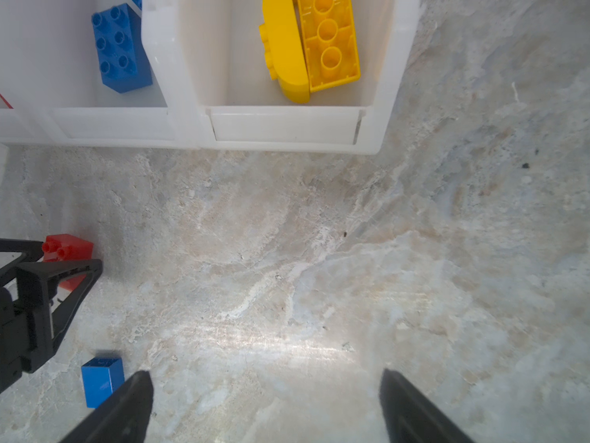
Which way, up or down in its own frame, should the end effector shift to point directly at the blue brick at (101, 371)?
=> It's down in the gripper's frame.
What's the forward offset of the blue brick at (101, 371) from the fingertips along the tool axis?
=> Estimated 10.2 cm.
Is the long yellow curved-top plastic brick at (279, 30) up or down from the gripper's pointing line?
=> The gripper should go up.
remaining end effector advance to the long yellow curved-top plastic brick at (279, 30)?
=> 13.7 cm along the approach axis.
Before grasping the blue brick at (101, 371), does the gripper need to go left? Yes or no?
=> Yes
